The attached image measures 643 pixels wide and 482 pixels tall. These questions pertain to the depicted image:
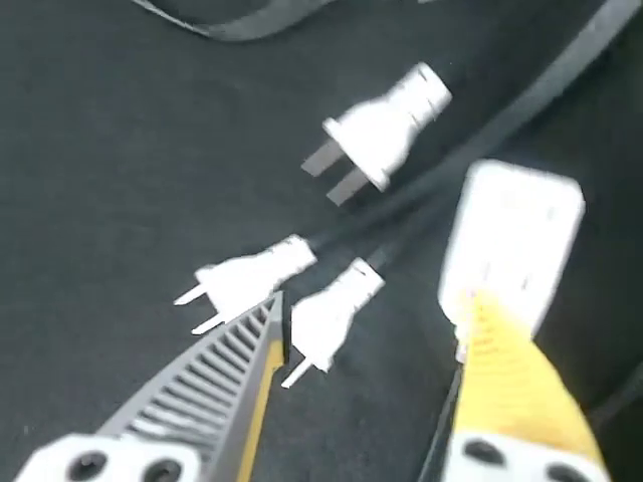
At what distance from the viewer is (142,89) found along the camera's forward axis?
167 millimetres

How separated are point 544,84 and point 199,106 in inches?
4.51

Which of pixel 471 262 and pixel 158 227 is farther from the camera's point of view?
pixel 158 227

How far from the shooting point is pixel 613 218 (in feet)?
0.476

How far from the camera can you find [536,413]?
0.280 ft

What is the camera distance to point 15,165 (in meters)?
0.180

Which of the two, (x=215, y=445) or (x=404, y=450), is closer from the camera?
(x=215, y=445)

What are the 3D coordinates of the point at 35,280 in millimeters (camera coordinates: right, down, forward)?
(-110, 18, 184)

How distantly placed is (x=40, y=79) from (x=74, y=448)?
0.153 meters

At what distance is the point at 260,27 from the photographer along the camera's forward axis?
0.516 ft

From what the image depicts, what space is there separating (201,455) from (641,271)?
144 mm

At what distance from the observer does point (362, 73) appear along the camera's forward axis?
0.153m

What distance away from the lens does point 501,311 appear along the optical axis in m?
0.113

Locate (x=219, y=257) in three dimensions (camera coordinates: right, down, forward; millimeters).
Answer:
(-34, 8, 169)

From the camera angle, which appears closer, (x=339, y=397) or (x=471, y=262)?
(x=471, y=262)

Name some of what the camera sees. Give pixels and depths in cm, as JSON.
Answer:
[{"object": "white rectangular socket block", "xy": [513, 235], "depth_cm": 13.6}, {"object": "small white plug", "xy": [326, 315], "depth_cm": 15.5}]

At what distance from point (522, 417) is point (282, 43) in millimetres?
132

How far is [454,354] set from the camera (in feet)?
0.518
